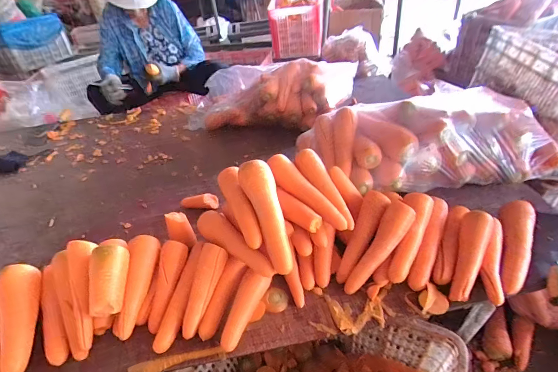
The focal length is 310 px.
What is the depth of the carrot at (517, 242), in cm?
64.7
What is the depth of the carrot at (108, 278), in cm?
57.1
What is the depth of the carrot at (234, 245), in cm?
62.2
